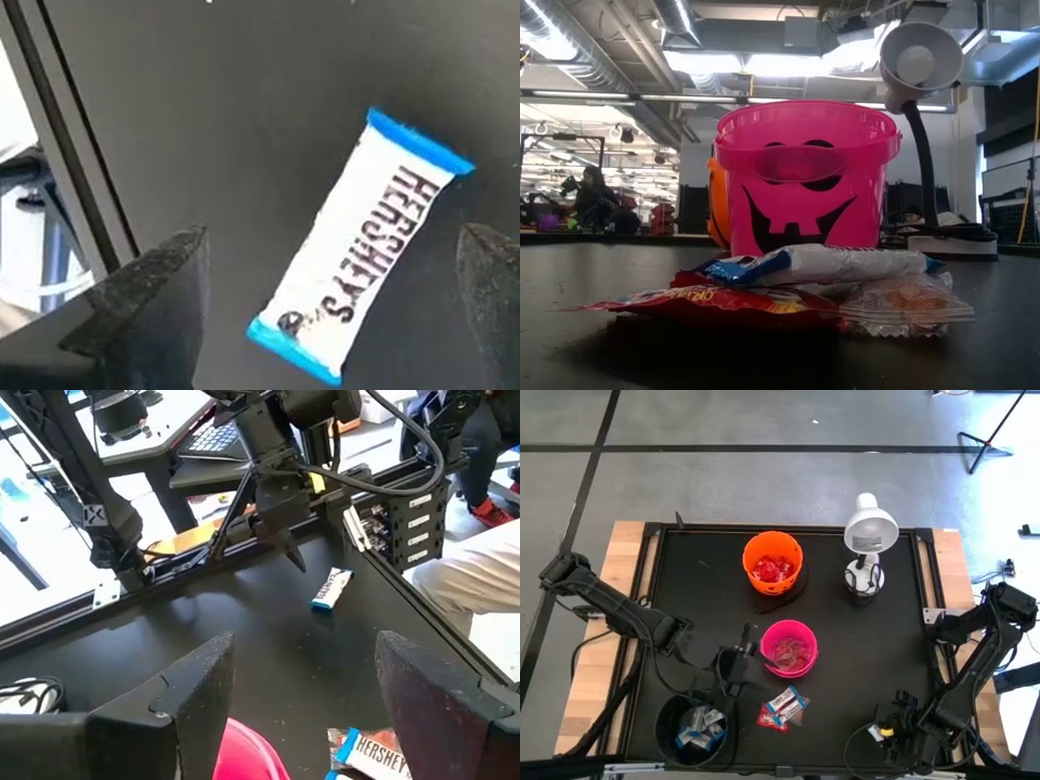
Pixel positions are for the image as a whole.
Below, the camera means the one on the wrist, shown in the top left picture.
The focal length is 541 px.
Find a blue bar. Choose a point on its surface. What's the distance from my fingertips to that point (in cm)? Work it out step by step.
Where the fingertips would meet: at (341, 249), depth ≈ 10.9 cm
Blue bar: at (361, 244), depth ≈ 15.5 cm
Forward = object depth − fingertip depth = 15.5 − 10.9 = 4.6 cm
Right of the fingertips ≈ 1.0 cm
Down from the fingertips ≈ 0.6 cm
Distance = √(forward² + right² + down²) = √(4.6² + 1.0² + 0.6²) = 4.7 cm
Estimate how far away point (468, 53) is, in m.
0.16
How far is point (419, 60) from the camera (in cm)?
16.2
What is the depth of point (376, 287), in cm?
15.5
